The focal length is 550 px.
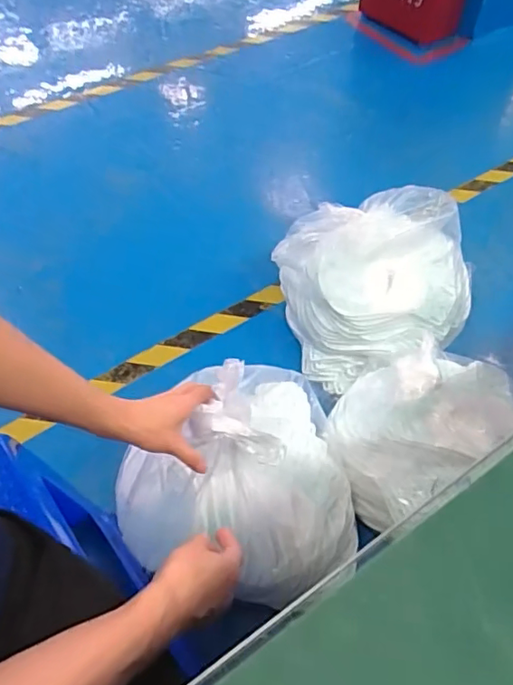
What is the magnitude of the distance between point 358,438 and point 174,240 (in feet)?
2.502

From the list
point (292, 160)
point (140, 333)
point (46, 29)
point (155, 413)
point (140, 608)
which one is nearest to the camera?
point (140, 608)

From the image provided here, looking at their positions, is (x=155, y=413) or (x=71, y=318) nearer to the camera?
(x=155, y=413)

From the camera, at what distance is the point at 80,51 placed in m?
2.017

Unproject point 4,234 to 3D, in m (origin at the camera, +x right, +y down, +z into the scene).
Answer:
(-0.649, -0.277, 1.421)

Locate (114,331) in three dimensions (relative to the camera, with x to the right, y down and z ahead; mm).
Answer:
(-342, -27, 1330)

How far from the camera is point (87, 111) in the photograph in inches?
64.67

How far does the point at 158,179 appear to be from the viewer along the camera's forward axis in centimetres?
149.9

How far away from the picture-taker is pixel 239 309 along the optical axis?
1.248 m

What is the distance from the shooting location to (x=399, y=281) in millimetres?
946

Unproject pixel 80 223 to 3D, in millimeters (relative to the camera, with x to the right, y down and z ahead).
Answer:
(-459, -313, 1442)

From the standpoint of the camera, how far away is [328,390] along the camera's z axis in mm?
1113

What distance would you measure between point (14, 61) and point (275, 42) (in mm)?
939

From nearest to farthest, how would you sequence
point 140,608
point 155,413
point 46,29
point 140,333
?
point 140,608 < point 155,413 < point 140,333 < point 46,29

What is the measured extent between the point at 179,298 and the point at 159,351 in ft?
0.719

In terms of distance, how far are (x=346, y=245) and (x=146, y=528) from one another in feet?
1.862

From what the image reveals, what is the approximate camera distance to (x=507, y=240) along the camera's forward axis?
138.0 centimetres

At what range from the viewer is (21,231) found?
143.1 centimetres

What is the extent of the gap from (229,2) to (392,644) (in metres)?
2.192

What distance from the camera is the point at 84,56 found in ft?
6.648

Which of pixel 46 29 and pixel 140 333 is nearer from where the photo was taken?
pixel 140 333

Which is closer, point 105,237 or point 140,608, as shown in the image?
point 140,608

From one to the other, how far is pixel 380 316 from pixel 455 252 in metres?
0.209
